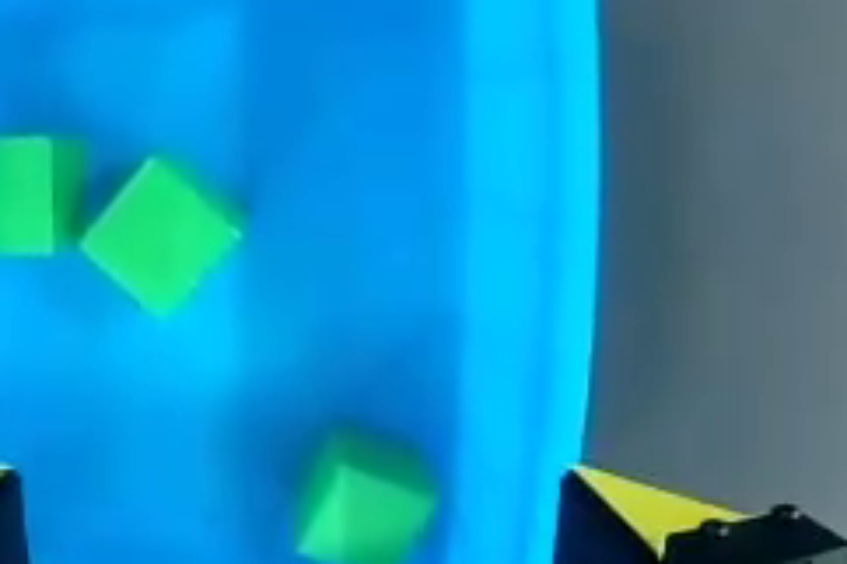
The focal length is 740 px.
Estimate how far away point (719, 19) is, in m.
0.207
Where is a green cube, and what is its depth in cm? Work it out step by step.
Pixel: (166, 229)
Edge pixels: (117, 283), (202, 189)
Size in pixels = sqrt((202 - 117)^2 + (283 - 189)^2) = 127 px
Real size: about 3.1 cm
Depth = focal length * real size / size in pixels = 740 * 3.1 / 127 = 18.1 cm
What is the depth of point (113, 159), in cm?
20.3
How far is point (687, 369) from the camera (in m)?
0.219
